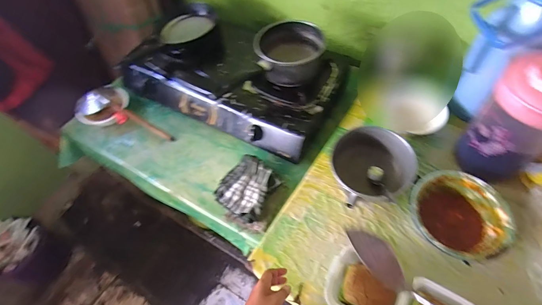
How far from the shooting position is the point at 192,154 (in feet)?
2.97

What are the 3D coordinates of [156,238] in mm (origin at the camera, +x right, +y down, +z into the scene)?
(-556, 419, 1442)

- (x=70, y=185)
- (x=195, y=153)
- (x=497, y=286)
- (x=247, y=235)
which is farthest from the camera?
(x=70, y=185)

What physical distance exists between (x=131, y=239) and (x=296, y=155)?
110.1 cm

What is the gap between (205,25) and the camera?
39.05 inches

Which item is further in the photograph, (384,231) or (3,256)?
(3,256)

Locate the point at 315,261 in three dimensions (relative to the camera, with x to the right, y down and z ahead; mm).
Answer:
(96, 232, 632)

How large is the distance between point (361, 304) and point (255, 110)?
0.54 m

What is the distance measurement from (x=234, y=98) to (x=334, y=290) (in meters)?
0.56

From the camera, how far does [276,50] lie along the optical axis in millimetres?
876

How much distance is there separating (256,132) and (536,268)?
2.215 ft

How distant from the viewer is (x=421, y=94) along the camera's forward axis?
80.1 cm

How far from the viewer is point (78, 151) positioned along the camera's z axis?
3.469 ft

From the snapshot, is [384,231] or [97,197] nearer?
[384,231]

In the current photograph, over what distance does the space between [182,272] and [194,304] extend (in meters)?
0.15

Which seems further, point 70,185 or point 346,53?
point 70,185

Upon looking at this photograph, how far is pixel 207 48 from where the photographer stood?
3.333ft

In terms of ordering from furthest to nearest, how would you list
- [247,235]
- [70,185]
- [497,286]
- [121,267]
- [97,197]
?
[70,185], [97,197], [121,267], [247,235], [497,286]

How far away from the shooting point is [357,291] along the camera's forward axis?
0.54 m

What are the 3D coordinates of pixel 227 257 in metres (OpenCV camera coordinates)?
(-0.200, 0.483, 1.366)

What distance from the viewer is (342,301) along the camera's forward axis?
56.1 centimetres

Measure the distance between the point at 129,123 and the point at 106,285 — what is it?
2.864 ft

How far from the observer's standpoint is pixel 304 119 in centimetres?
80.1
